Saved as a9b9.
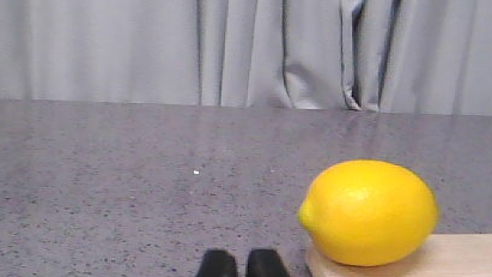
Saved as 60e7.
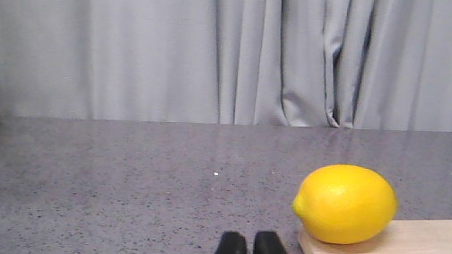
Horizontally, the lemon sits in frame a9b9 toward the right.
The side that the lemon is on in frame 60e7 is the right.
